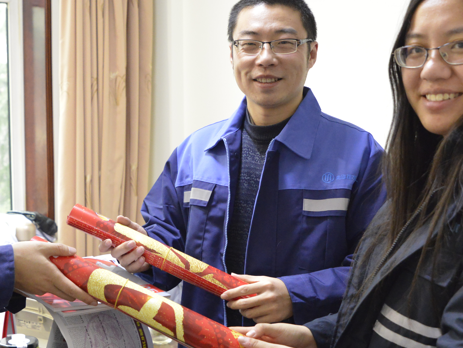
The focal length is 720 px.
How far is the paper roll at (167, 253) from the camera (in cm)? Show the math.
Opposite edges: (68, 213), (231, 287)
Physical size ≈ 31.7 cm
Apparent size = √((231 - 68)² + (287 - 213)²) = 179 px
Depth = focal length × physical size / apparent size = 720 × 31.7 / 179 = 127.5 cm
